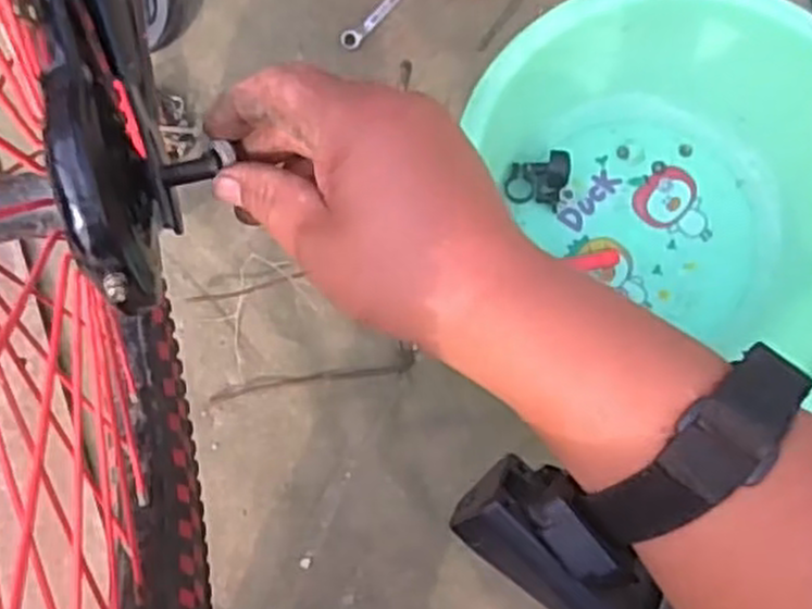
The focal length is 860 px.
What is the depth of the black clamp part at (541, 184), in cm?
77.4
